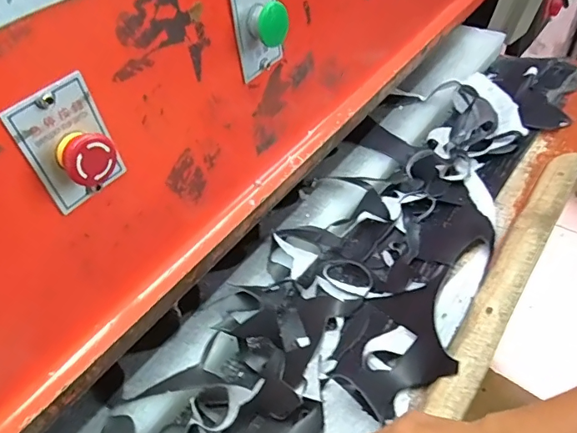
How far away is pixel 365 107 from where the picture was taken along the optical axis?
65.5 centimetres

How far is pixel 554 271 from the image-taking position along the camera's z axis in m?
1.690

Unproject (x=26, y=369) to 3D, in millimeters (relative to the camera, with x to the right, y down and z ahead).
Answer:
(-215, 125, 387)

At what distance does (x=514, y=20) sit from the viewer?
1206 millimetres

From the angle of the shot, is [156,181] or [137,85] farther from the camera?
[156,181]

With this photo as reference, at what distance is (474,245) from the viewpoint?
21.77 inches

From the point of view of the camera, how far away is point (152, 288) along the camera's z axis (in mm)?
456

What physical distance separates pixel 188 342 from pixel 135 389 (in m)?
0.066

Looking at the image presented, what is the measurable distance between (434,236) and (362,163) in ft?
0.487

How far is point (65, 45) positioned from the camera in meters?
0.312

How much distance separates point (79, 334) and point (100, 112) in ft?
0.660

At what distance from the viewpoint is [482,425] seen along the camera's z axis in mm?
335

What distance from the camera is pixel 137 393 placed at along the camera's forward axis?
0.451 meters

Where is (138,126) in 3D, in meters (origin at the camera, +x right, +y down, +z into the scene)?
(-0.121, -0.073, 0.384)

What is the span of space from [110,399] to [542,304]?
62.41 inches

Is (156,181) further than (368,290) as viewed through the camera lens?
No

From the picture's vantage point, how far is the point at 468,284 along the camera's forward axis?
0.520 meters

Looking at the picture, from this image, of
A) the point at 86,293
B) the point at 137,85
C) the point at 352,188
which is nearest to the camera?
the point at 137,85

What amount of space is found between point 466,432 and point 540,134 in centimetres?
50.7

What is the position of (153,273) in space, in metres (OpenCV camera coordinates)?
(-0.133, 0.056, 0.465)

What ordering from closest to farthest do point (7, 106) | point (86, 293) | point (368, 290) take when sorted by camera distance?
point (7, 106) → point (86, 293) → point (368, 290)

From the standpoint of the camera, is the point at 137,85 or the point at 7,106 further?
the point at 137,85

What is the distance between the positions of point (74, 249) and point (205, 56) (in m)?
0.197
